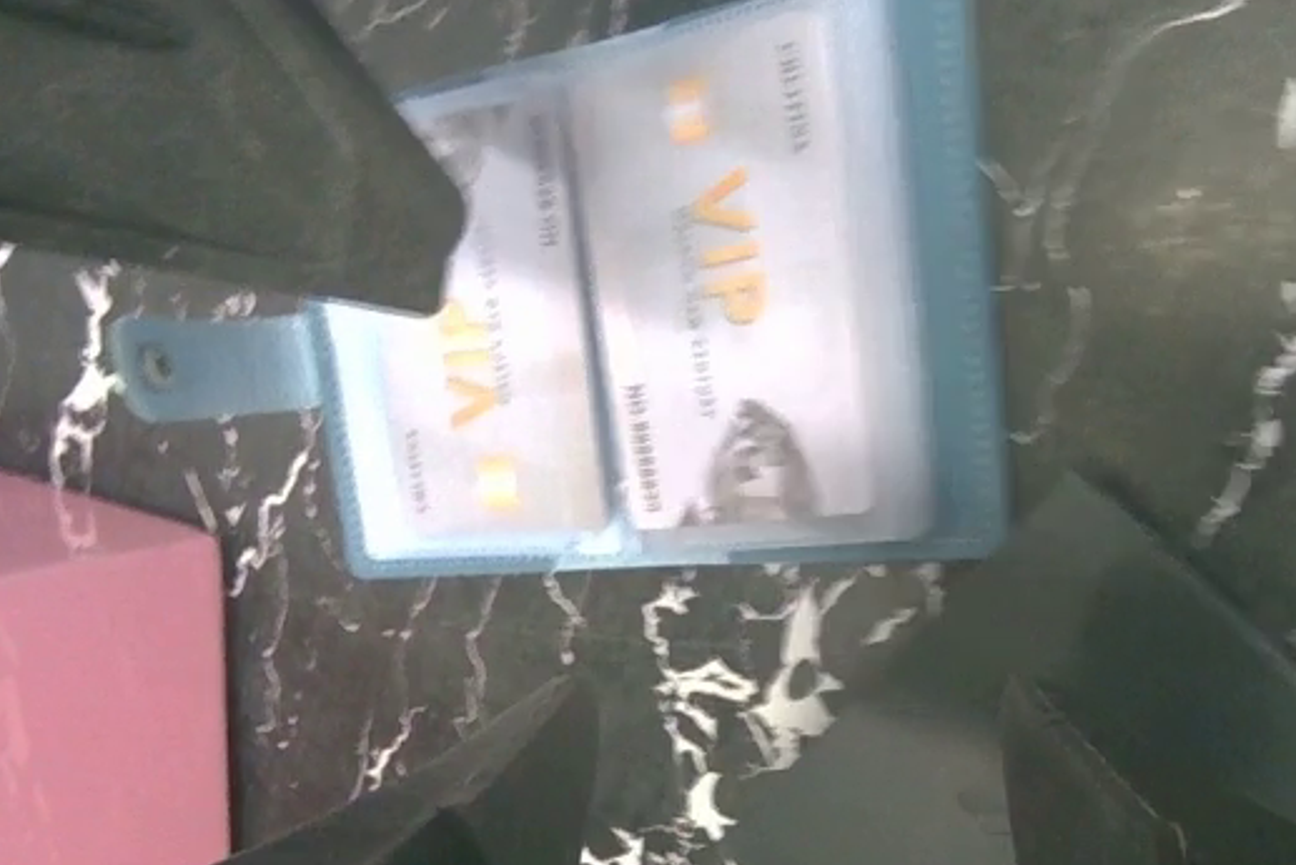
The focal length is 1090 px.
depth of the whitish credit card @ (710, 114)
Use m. 0.192
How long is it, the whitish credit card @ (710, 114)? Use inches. 3.4
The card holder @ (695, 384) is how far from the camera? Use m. 0.204
